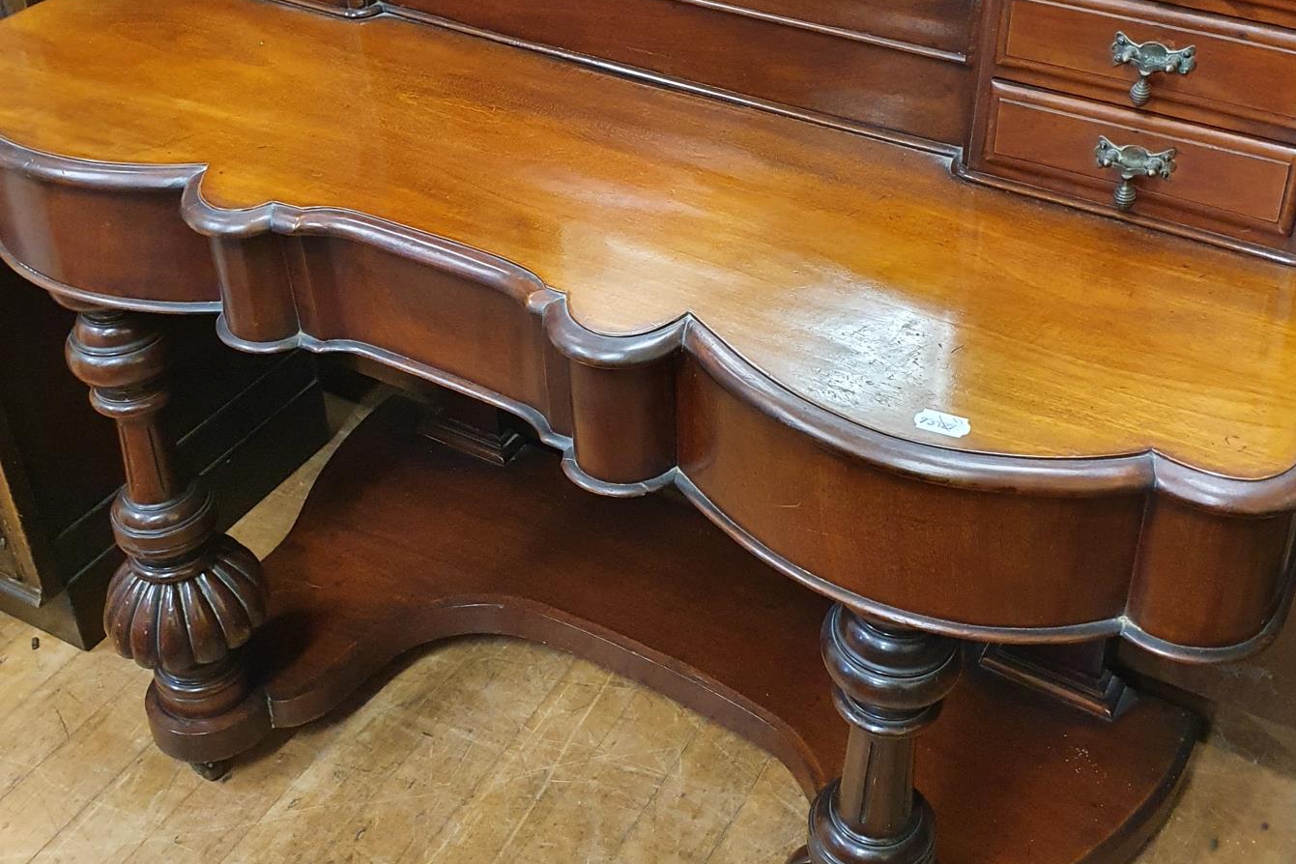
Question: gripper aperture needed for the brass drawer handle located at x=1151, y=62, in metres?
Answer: About 0.068 m.

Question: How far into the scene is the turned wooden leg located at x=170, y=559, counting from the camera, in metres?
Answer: About 2.267 m.

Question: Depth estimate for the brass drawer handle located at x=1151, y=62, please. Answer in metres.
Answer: About 1.805 m.

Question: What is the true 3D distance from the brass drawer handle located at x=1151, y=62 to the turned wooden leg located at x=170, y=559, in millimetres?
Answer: About 1117 mm.

